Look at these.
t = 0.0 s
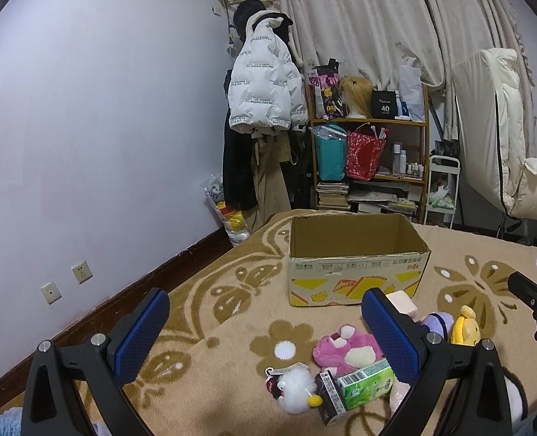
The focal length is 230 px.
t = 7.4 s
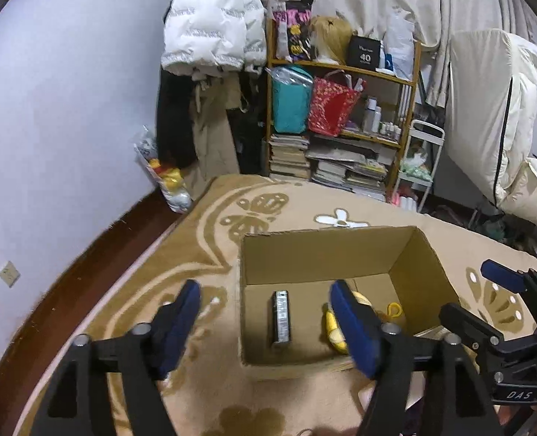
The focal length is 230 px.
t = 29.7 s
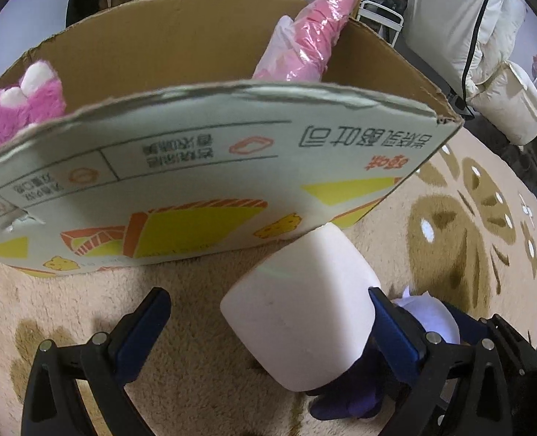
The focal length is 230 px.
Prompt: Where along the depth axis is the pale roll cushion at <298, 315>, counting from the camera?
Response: 79 mm.

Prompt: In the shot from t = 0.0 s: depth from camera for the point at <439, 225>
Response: 1144 mm.

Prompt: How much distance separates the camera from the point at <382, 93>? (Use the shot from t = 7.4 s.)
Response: 981 mm.

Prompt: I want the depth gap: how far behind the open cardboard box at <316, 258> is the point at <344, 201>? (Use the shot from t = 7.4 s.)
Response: 235 mm.

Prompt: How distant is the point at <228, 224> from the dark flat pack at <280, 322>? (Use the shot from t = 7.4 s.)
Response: 267 mm.

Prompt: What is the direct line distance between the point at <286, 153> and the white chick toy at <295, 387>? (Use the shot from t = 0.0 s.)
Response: 1260 mm.

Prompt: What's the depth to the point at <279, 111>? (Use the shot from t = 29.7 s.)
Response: 42 mm.

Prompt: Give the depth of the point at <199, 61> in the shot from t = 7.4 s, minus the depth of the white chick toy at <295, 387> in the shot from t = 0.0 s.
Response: 392 mm.

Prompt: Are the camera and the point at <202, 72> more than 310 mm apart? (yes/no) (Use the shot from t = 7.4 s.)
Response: Yes.

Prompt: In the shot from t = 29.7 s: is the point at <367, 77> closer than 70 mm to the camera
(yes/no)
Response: No.

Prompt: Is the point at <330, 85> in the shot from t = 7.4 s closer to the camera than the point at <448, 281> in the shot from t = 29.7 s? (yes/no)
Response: No.

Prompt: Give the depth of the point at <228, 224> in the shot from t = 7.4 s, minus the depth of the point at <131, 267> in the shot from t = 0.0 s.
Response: -552 mm.

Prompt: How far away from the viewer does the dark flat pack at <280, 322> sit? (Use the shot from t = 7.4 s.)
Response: 226 mm.

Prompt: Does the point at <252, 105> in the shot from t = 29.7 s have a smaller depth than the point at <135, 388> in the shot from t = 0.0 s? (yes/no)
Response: Yes.

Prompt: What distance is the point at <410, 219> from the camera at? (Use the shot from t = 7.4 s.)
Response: 474 mm.

